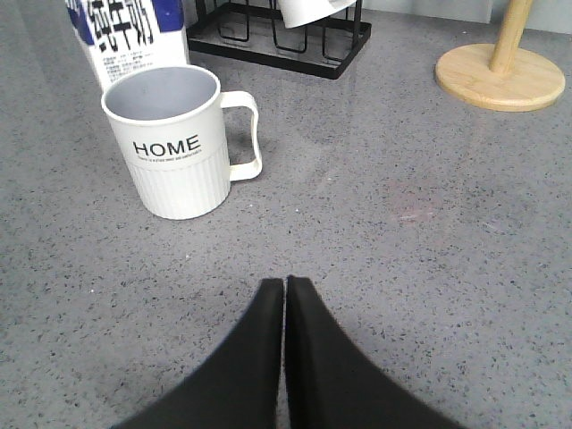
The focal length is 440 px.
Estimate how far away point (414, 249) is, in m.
0.329
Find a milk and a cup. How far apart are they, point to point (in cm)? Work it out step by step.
Milk: at (126, 36), depth ≈ 36.6 cm
Cup: at (176, 143), depth ≈ 30.0 cm
Gap across the image ≈ 11.3 cm
Depth gap = 36.6 - 30.0 = 6.6 cm
Total distance = √(gap across the image² + depth gap²) = √(11.3² + 6.6²) = 13.1 cm
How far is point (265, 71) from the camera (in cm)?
52.7
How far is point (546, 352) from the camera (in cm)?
26.9
